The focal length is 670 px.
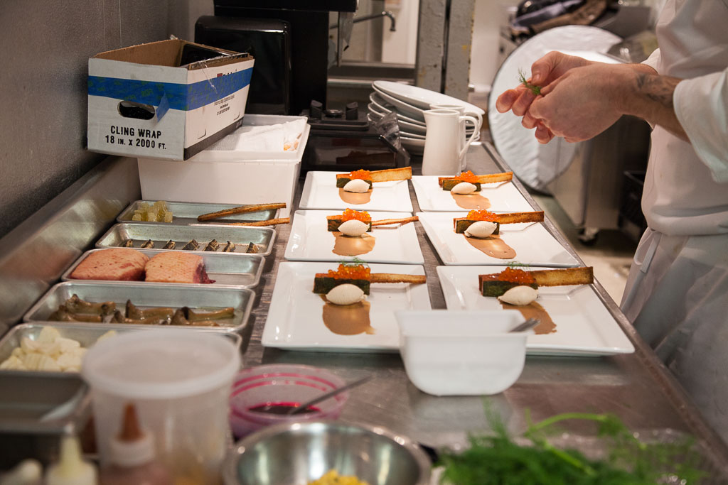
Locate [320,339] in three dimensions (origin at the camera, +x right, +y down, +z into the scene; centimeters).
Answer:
(-7, 16, 113)

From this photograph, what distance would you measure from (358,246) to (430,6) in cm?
150

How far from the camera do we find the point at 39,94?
1.37 meters

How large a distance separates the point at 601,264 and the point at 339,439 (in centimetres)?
376

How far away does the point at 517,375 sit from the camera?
100cm

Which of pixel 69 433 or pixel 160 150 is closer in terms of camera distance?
pixel 69 433

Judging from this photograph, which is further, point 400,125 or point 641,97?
point 400,125

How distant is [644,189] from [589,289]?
477 mm

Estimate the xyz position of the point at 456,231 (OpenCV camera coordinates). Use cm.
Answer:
(23, -3, 170)

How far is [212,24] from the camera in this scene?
84.2 inches

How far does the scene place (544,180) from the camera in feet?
15.3

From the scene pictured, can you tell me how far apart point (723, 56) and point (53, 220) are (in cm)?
140

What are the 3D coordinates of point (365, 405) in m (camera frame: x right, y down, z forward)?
(0.00, 0.24, 0.99)

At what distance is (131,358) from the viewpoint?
73 centimetres

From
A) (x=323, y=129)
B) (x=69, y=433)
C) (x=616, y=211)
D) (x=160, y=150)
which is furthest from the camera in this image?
(x=616, y=211)

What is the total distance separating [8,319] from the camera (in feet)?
3.58

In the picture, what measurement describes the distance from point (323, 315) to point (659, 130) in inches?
39.0

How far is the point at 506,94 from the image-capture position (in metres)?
1.73

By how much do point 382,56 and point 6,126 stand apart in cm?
474

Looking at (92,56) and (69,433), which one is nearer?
(69,433)

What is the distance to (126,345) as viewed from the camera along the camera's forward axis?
0.74 meters

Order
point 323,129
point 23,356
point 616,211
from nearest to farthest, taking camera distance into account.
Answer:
point 23,356 → point 323,129 → point 616,211

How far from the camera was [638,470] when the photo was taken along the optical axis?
29.0 inches
